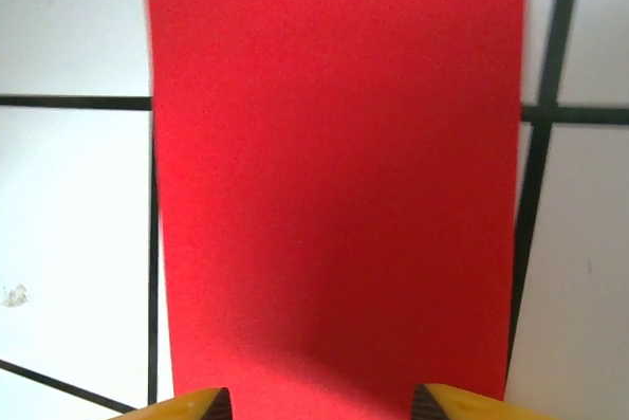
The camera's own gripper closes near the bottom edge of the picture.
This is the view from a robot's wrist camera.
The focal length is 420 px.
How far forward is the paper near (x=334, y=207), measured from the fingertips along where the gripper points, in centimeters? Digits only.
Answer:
3
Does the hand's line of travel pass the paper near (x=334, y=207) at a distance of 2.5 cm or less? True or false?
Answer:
False
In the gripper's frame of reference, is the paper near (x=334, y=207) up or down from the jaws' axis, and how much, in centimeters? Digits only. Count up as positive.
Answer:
4
